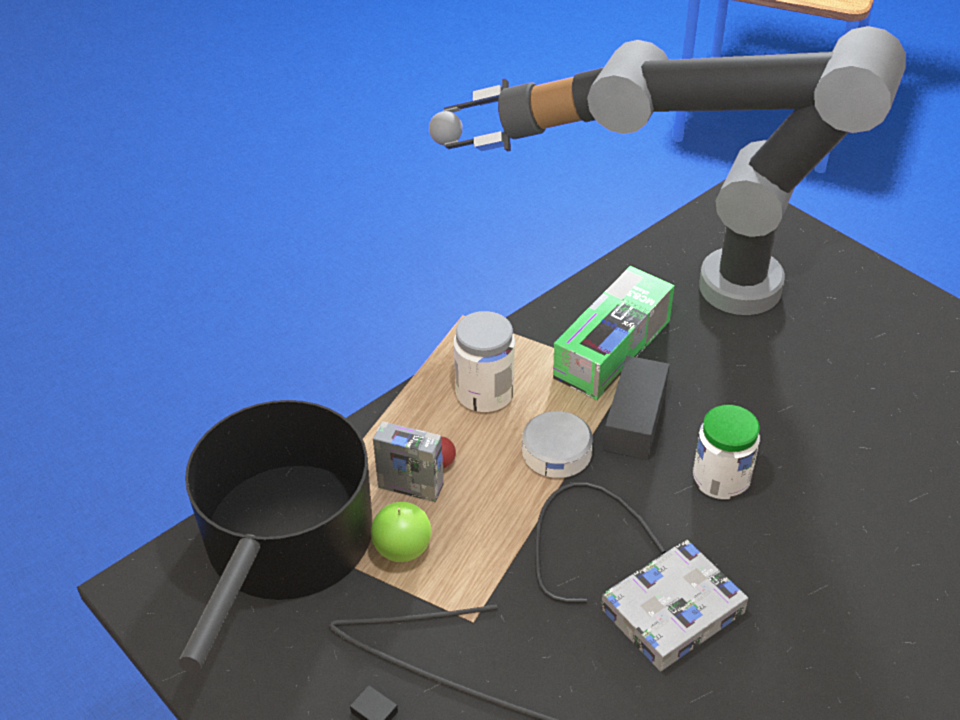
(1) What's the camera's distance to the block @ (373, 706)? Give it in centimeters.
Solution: 126 centimetres.
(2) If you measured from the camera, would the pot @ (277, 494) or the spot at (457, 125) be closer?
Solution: The pot @ (277, 494).
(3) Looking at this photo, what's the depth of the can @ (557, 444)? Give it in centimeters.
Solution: 148 centimetres.
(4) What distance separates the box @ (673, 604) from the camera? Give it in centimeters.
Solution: 132 centimetres.
